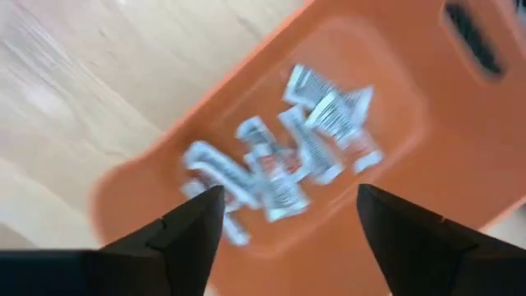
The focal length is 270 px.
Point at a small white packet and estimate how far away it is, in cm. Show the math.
Location: (285, 201)
Opposite edges: (264, 147), (290, 216)
Size in the image = √((290 - 264)² + (216 - 147)²) = 74 px
Physical size ≈ 5.8 cm
Distance from the camera = focal length × physical size / size in the image = 270 × 5.8 / 74 = 21.2 cm
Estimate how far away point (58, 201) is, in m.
0.199
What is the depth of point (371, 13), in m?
0.164
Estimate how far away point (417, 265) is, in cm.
7.0
